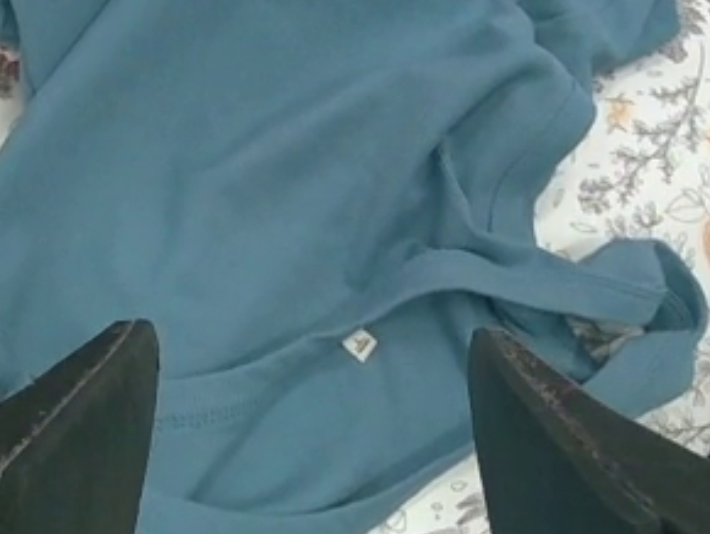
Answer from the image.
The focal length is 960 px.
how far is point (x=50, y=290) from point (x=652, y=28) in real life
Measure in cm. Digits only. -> 31.3
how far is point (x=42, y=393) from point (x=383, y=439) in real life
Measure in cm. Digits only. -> 28.1
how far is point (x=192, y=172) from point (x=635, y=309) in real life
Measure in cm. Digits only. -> 19.1
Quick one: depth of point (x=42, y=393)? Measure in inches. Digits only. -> 4.3
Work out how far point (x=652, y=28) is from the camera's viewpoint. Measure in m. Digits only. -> 0.469
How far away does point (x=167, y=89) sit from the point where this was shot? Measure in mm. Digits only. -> 354
